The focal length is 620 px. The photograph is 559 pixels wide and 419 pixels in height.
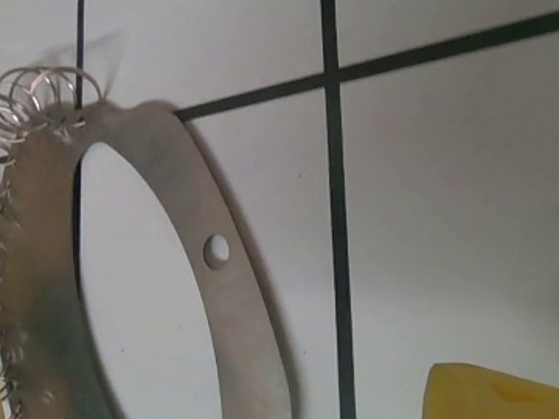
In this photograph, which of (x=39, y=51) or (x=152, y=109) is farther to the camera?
(x=39, y=51)

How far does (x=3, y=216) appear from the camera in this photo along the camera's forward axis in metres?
0.227

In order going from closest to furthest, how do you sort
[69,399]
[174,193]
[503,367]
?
[503,367]
[174,193]
[69,399]

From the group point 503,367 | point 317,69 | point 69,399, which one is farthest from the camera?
point 69,399

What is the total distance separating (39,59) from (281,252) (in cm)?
13.4

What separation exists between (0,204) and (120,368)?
0.091m

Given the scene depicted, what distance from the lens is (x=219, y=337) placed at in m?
0.158

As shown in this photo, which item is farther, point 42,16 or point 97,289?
point 42,16

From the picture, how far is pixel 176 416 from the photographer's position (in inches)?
6.57

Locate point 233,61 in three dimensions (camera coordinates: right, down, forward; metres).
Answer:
(-0.012, -0.040, 0.163)

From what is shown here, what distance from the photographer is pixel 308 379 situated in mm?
143

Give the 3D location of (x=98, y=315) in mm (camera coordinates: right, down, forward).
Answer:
(-57, 33, 189)

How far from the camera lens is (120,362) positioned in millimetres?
182

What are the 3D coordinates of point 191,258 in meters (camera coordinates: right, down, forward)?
(-0.024, 0.013, 0.166)

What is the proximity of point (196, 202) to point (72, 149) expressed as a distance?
0.063 m

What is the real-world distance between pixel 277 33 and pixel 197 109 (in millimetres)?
32

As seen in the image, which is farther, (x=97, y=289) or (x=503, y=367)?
(x=97, y=289)

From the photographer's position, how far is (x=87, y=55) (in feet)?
0.664

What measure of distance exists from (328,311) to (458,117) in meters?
0.050

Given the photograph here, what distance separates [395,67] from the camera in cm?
13.5

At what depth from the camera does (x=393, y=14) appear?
13.6 cm

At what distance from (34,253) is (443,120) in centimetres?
15.0

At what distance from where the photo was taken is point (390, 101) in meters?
0.135
